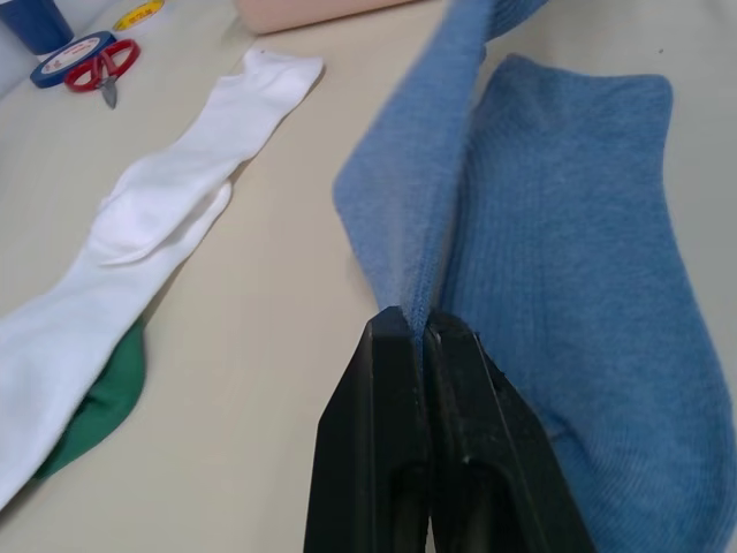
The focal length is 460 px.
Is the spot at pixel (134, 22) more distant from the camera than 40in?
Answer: No
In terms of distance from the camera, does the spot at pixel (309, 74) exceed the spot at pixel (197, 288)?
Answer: Yes
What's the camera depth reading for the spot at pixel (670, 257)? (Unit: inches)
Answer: 5.5in
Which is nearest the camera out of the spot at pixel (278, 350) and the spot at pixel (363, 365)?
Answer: The spot at pixel (363, 365)
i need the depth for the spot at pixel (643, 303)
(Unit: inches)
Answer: 5.2in
